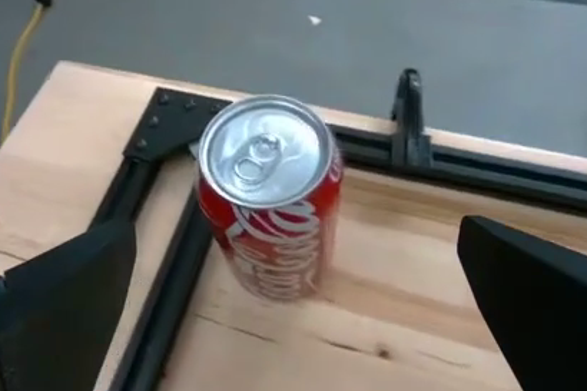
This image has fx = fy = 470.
From the hand's current position, the black frame rail at (x=401, y=155) is to the right.
Counting only the direction the gripper points, the can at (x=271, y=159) is ahead of the jaw tips by 81 millimetres.
To line the gripper up with the can, it needs to move 6 millimetres to the left.
The forward distance from the fingertips along the approach axis to the black frame rail at (x=401, y=155) is 187 millimetres.
